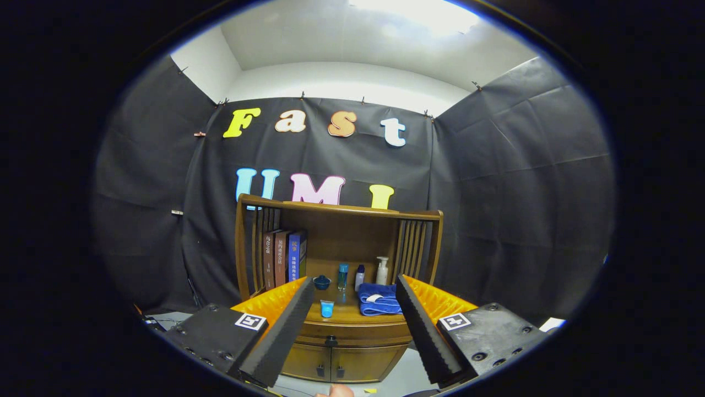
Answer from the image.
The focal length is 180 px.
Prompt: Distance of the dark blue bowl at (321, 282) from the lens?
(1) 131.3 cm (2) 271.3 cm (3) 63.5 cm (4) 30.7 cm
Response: 3

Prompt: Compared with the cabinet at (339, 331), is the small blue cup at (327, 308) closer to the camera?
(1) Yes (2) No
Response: 2

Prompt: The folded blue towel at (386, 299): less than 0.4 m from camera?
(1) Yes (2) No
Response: 2

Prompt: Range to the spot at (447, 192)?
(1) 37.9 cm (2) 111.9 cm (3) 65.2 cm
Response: 2

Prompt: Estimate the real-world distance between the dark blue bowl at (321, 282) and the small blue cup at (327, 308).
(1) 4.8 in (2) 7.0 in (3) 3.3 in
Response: 2

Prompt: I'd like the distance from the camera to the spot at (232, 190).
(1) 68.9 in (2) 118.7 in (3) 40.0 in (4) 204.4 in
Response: 3

